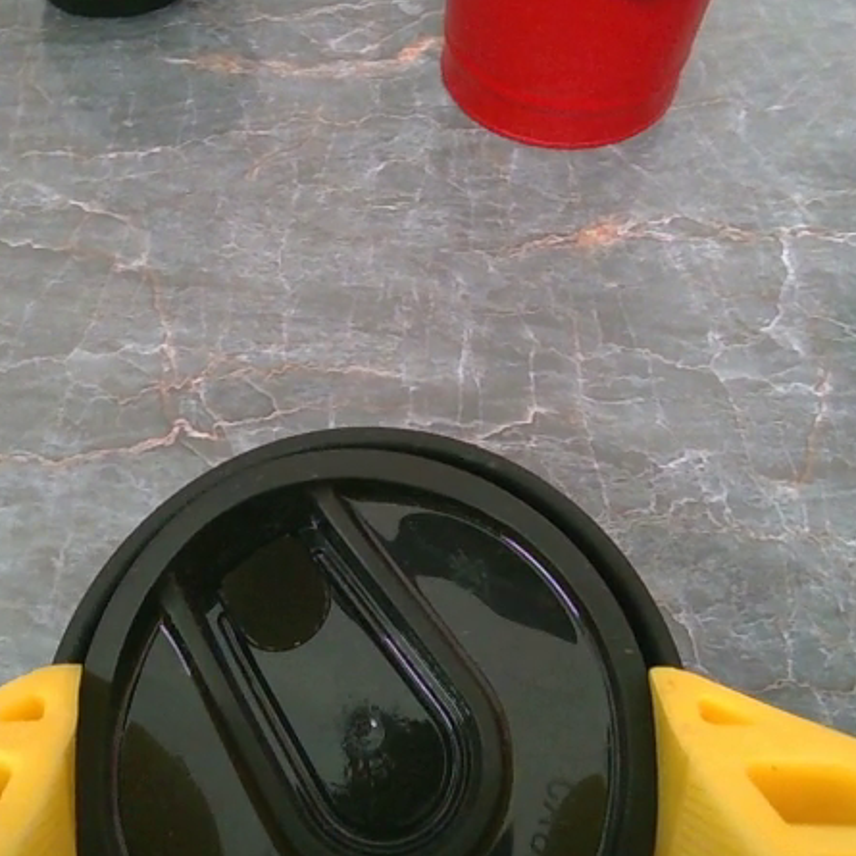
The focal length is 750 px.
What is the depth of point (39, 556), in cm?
21.0
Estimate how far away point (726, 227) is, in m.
0.254
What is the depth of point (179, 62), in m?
0.298
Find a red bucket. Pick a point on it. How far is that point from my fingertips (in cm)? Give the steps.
Where the fingertips would meet: pixel (382, 721), depth ≈ 9.3 cm
Red bucket: pixel (556, 64), depth ≈ 24.2 cm
Forward = object depth - fingertip depth = 24.2 - 9.3 = 14.9 cm
Right of the fingertips ≈ 5.7 cm
Down from the fingertips ≈ -15.6 cm
Total distance = √(forward² + right² + down²) = √(14.9² + 5.7² + (-15.6)²) = 22.3 cm
